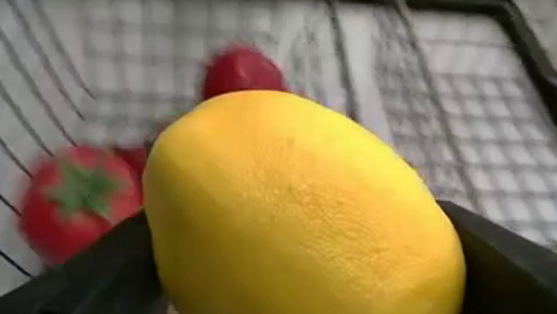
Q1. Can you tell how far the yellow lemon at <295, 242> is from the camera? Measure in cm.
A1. 7.8 cm

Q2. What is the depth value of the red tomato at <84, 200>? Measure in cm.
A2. 25.9 cm

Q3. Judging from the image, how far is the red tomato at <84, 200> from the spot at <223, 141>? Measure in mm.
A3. 202 mm

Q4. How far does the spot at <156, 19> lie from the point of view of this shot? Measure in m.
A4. 0.493 m

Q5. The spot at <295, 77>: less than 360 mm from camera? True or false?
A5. false

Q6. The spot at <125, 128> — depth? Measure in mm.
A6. 400 mm

